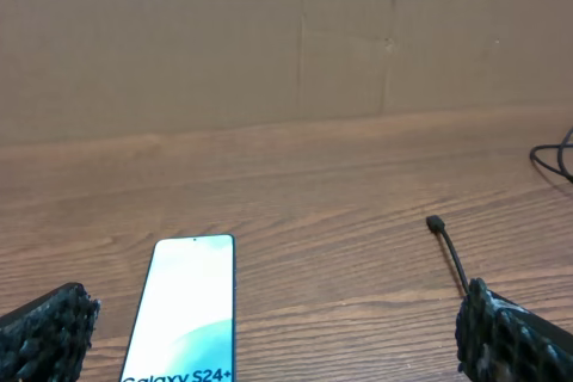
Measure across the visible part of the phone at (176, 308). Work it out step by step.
Actual size ≈ 7.3 cm
Edge pixels: (139, 308), (233, 308)
Size in pixels = 233 - 139 = 94 px
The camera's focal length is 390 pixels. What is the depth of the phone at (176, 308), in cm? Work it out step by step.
Distance from the camera = focal length * actual size / size in pixels = 390 * 7.3 / 94 = 30.3 cm
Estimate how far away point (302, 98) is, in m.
0.631
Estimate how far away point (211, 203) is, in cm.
43.9
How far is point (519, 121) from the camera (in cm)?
63.4
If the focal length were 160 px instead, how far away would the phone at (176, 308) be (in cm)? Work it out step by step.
Distance from the camera = focal length * actual size / size in pixels = 160 * 7.3 / 94 = 12.4 cm
